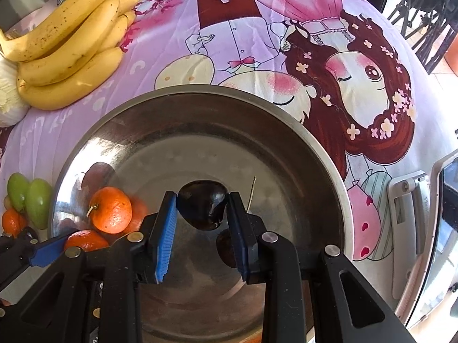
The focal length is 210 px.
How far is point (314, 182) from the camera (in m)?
0.123
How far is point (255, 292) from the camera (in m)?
0.120
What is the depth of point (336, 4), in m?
0.199
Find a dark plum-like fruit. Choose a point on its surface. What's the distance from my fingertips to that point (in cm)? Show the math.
Where the fingertips would meet: pixel (201, 200), depth ≈ 12.9 cm
Dark plum-like fruit: pixel (203, 203), depth ≈ 10.5 cm
Forward = object depth - fingertip depth = 10.5 - 12.9 = -2.4 cm
Right of the fingertips ≈ 0.1 cm
Down from the fingertips ≈ -0.5 cm
Distance = sqrt(forward^2 + right^2 + down^2) = sqrt((-2.4)^2 + 0.1^2 + (-0.5)^2) = 2.5 cm
